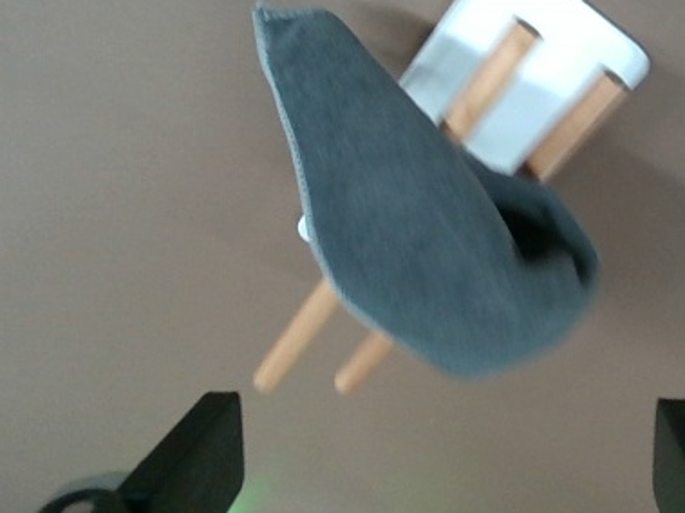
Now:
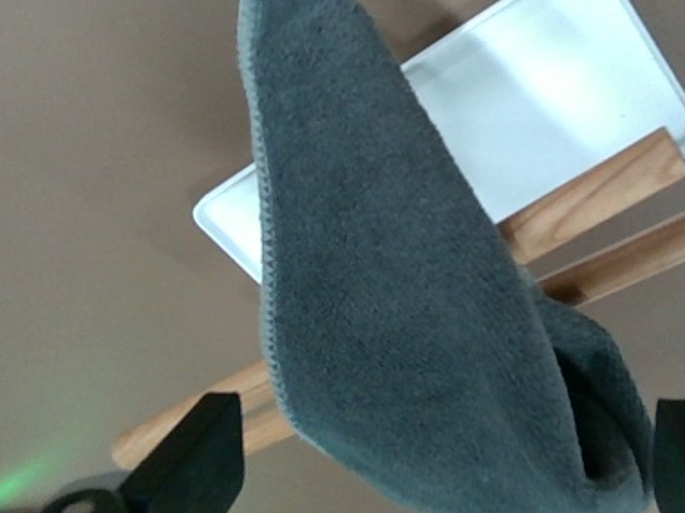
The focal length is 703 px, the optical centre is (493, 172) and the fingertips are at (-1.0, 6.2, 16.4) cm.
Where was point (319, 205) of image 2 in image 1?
[321, 136]
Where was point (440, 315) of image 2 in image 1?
[404, 183]
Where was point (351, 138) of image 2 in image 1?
[328, 86]
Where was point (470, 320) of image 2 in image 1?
[426, 180]
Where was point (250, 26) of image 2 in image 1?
[264, 43]
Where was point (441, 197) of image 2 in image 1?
[383, 101]
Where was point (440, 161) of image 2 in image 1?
[381, 81]
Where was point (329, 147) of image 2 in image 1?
[318, 96]
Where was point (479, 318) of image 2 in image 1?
[431, 177]
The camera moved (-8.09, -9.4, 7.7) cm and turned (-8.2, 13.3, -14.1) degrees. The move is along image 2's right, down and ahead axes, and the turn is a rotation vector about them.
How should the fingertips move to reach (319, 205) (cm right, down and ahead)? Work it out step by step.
Same point in image 1: (321, 136)
Lens distortion: small
Without the rotation = (321, 136) rotated by (8.2, -13.3, 14.1) degrees = (158, -41)
Shift in y = -41 - 205 = -246 px
Pixels from centre = -41 - 172 = -213 px
Depth = (focal length · move down - pixels from centre · move ahead) / shift = (703 · (-9.4) - (-213) · 7.7) / (-246) = (-6608.2 - (-1640.1)) / (-246) = -4968.1 / (-246) = 20.2 cm
Right of the camera = (x - centre x) · depth / focal length = (319 - 493) · 20.2 / 703 = -5.0 cm
Down from the camera = (y - centre y) · depth / focal length = (205 - 172) · 20.2 / 703 = 0.9 cm
Offset = (right, down, depth) - fingertips = (-5.0, 0.9, 20.2) - (-1.0, 6.2, 16.4) = (-4.0, -5.3, 3.8) cm
Would the fingertips close on that exact spot? no
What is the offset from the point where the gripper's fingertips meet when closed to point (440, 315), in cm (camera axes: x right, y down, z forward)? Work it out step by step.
Same point in image 1: (404, 183)
Lens distortion: small
Without the rotation = (404, 183) rotated by (8.2, -13.3, 14.1) degrees = (242, 35)
Shift in y = 35 - 315 = -280 px
Pixels from centre = 35 - 172 = -137 px
Depth = (focal length · move down - pixels from centre · move ahead) / shift = (703 · (-9.4) - (-137) · 7.7) / (-280) = (-6608.2 - (-1054.9)) / (-280) = -5553.3 / (-280) = 19.8 cm
Right of the camera = (x - centre x) · depth / focal length = (440 - 493) · 19.8 / 703 = -1.5 cm
Down from the camera = (y - centre y) · depth / focal length = (315 - 172) · 19.8 / 703 = 4.0 cm
Offset = (right, down, depth) - fingertips = (-1.5, 4.0, 19.8) - (-1.0, 6.2, 16.4) = (-0.5, -2.2, 3.4) cm
Would the fingertips close on that exact spot? no
